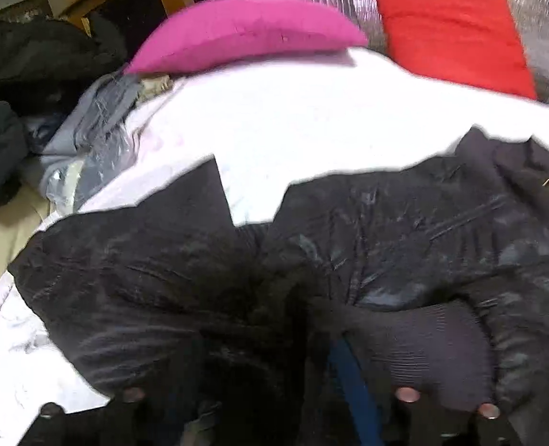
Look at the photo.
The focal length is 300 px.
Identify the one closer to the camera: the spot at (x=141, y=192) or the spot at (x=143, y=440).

spot at (x=143, y=440)

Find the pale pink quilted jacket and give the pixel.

no pale pink quilted jacket in view

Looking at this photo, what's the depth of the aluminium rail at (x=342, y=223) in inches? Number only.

aluminium rail not visible

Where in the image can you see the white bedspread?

(x=292, y=124)

